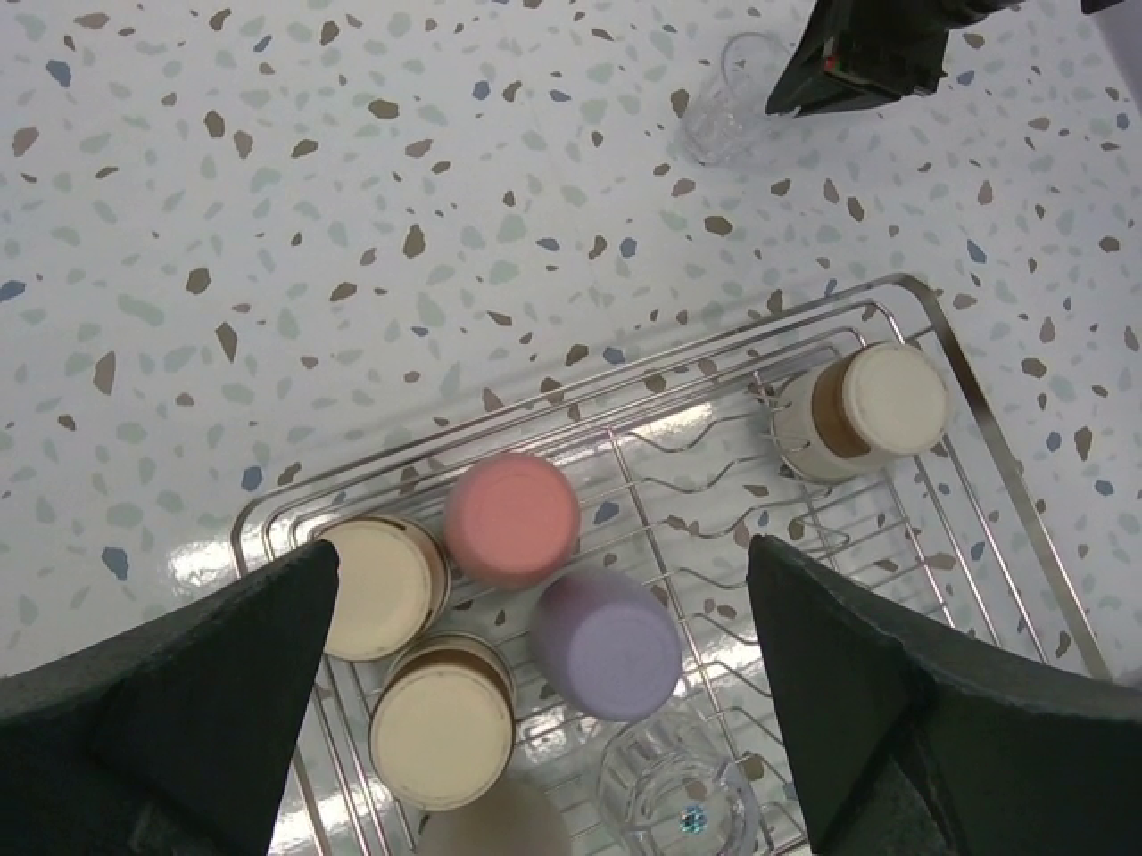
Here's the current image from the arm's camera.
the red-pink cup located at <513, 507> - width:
61 millimetres
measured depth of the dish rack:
473 millimetres
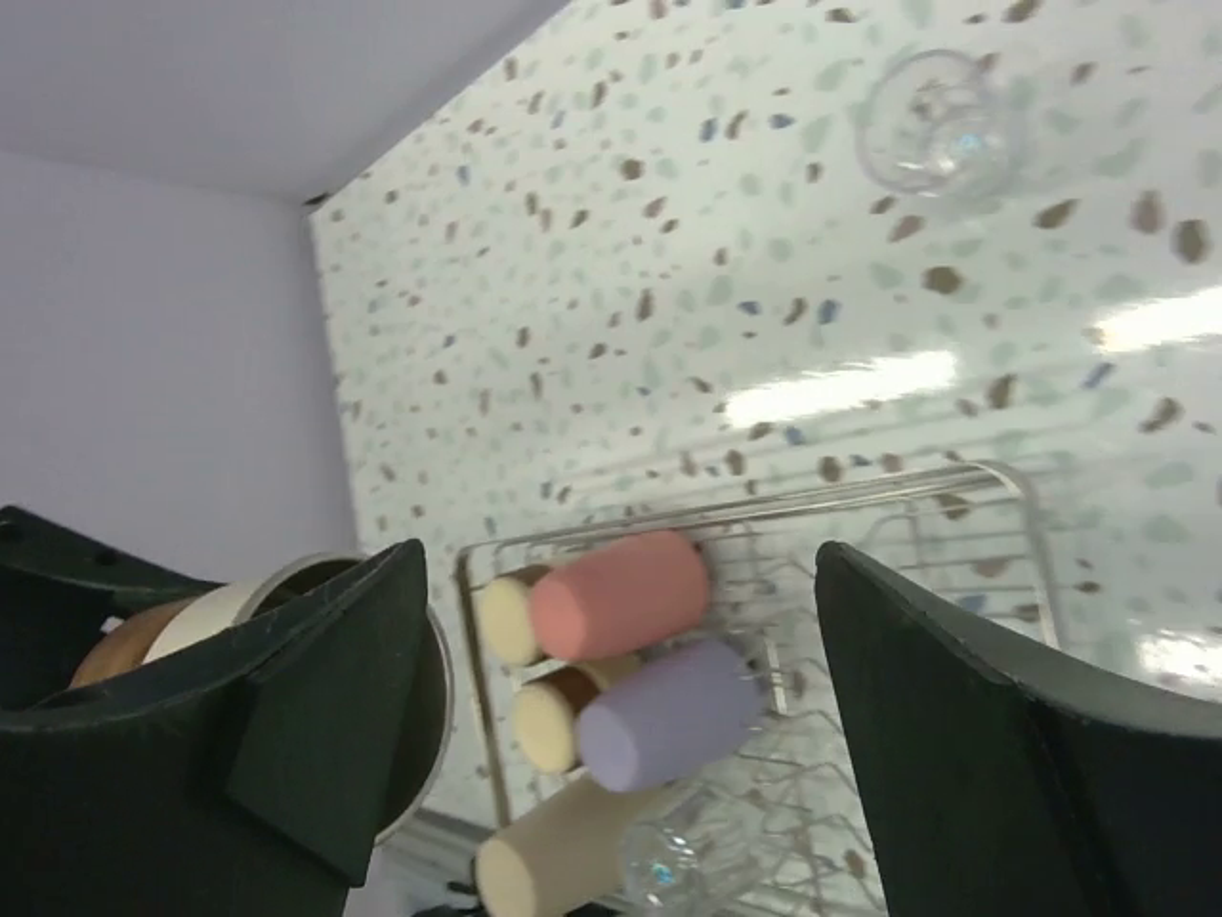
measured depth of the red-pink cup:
468 millimetres
